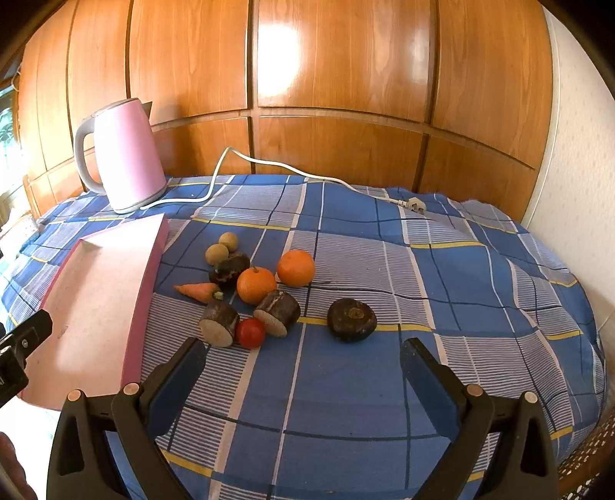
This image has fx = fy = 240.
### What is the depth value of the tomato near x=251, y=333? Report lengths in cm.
It's about 18.6 centimetres away.

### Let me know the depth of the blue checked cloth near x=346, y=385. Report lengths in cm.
About 17.0 centimetres from the camera.

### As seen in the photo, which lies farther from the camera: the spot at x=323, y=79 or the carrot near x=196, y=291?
Looks like the spot at x=323, y=79.

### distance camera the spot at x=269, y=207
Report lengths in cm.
Somewhere near 39.2 centimetres.

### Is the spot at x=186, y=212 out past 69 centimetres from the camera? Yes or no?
no

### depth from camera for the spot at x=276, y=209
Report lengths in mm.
About 388 millimetres.

